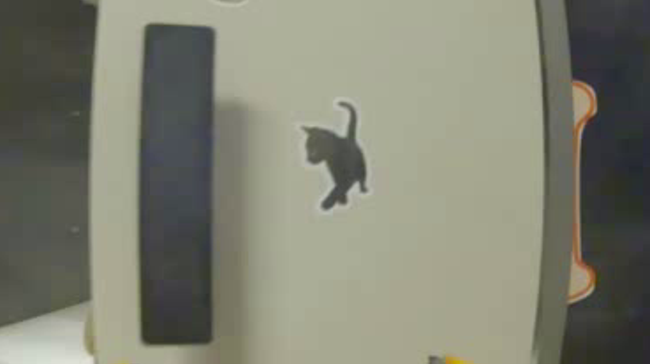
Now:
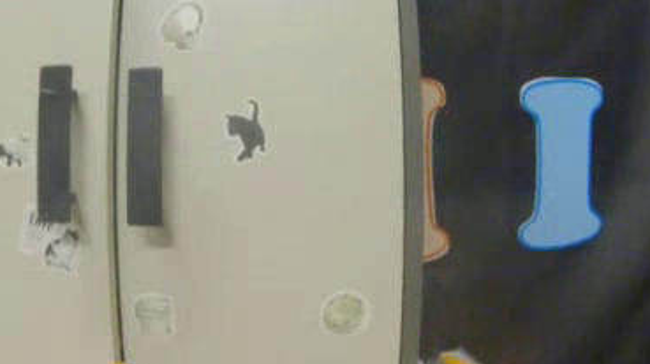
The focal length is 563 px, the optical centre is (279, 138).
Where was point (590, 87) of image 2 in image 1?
out of view
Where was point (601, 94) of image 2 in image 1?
out of view
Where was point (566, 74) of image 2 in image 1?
out of view
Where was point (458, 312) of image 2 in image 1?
out of view
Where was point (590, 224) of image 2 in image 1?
out of view
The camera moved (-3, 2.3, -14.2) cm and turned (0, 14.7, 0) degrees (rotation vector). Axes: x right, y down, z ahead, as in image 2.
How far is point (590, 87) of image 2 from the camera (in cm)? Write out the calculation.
In image 1: out of view, so can't triangulate
Estimated depth ~ 84.2 cm
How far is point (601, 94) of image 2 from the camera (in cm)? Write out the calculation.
In image 1: out of view, so can't triangulate
Estimated depth ~ 84.3 cm
